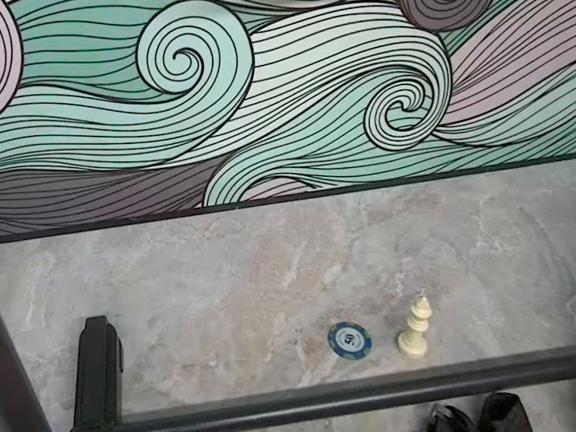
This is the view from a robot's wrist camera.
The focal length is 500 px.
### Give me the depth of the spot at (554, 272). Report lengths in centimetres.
61.3 centimetres

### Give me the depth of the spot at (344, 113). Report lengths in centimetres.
67.7 centimetres

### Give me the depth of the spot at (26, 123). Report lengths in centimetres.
55.2 centimetres

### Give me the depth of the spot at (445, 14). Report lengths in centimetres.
63.7 centimetres

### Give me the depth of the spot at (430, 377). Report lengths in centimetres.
48.4 centimetres

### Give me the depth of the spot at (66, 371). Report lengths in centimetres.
47.1 centimetres

